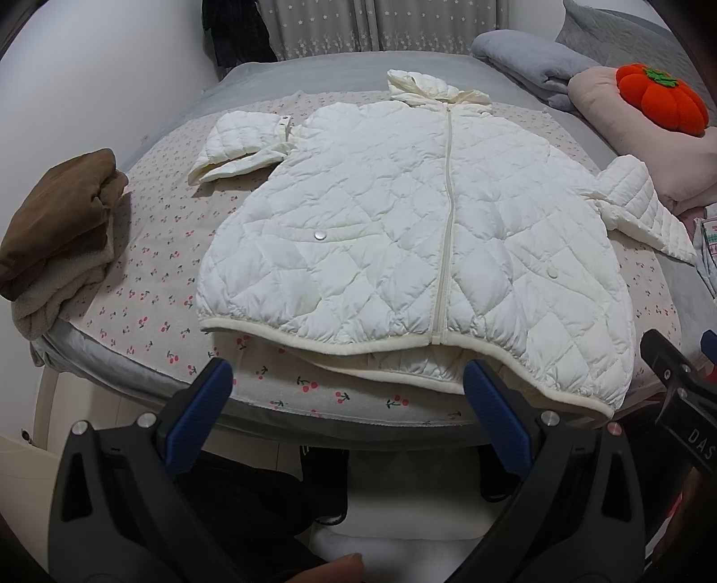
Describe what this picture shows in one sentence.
A white quilted jacket is spread out on a bed with a cherry-print sheet, with folded brown fabric on the left, pillows and a pumpkin-shaped cushion on the right, and dark gripper jaws with blue pads in the foreground.
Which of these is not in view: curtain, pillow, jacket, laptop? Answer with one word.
Laptop
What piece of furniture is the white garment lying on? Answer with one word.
Bed
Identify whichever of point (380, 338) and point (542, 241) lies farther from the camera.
point (542, 241)
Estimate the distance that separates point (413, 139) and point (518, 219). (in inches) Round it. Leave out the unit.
9
